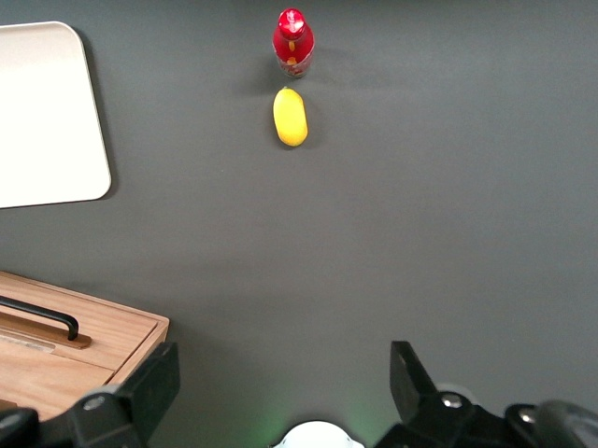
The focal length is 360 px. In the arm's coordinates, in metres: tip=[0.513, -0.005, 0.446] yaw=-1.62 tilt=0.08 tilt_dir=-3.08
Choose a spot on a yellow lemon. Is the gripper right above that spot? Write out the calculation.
Yellow lemon: at (291, 116)
Spot straight below the gripper: (295, 199)
Offset right in the image ≈ -0.003 m
Offset up in the image ≈ 0.131 m
Image right, in the arm's axes = (cos(yaw), sin(yaw)) = (cos(-1.62), sin(-1.62)) = (-0.049, -0.999)
Image up, in the arm's axes = (-sin(yaw), cos(yaw)) = (0.999, -0.049)
Move = offset right · image right + offset up · image up = -0.003 · (-0.049, -0.999) + 0.131 · (0.999, -0.049) = (0.131, -0.003) m
New position = tip + move = (0.513, -0.005) + (0.131, -0.003) = (0.644, -0.008) m
Distance to move = √(0.131² + (-0.003)²) = 0.131 m
Lined up (within 0.02 m)? 0.131 ≥ 0.02, so no
